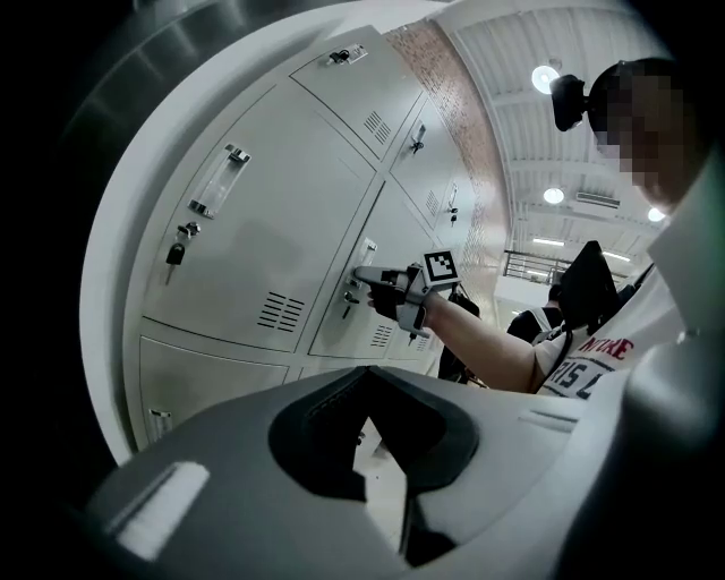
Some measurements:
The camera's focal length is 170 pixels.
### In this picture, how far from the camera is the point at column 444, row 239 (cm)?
The estimated depth of the point at column 444, row 239 from the camera is 60.2 centimeters.

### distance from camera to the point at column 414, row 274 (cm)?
From where the picture was taken, the point at column 414, row 274 is about 28.3 centimeters away.

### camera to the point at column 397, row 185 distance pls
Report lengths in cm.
The distance between the lens and the point at column 397, row 185 is 38.5 centimeters.

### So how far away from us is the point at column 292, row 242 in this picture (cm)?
Measured from the camera, the point at column 292, row 242 is 26.4 centimeters away.

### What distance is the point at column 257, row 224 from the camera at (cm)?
The point at column 257, row 224 lies at roughly 22.1 centimeters from the camera.

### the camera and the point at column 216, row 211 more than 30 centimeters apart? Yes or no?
no

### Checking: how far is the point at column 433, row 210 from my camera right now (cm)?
The camera is separated from the point at column 433, row 210 by 51.2 centimeters.

